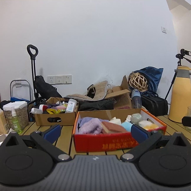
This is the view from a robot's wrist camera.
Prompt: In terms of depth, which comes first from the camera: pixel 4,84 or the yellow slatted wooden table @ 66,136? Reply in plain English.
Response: Measured from the camera, the closer of pixel 4,84 and the yellow slatted wooden table @ 66,136 is the yellow slatted wooden table @ 66,136.

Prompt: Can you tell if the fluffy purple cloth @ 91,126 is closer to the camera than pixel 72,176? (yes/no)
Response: No

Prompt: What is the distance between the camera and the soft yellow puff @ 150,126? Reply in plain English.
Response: In this image, the depth of the soft yellow puff @ 150,126 is roughly 363 millimetres.

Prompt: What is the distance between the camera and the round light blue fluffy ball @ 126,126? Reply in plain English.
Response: From the lens, the round light blue fluffy ball @ 126,126 is about 420 millimetres away.

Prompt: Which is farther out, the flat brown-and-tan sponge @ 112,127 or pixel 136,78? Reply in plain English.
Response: Between the flat brown-and-tan sponge @ 112,127 and pixel 136,78, the greater distance from the camera belongs to pixel 136,78.

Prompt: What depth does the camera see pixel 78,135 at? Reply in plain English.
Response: In camera coordinates, pixel 78,135 has a depth of 304 millimetres.

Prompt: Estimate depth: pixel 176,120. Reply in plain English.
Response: From the lens, pixel 176,120 is about 473 millimetres away.

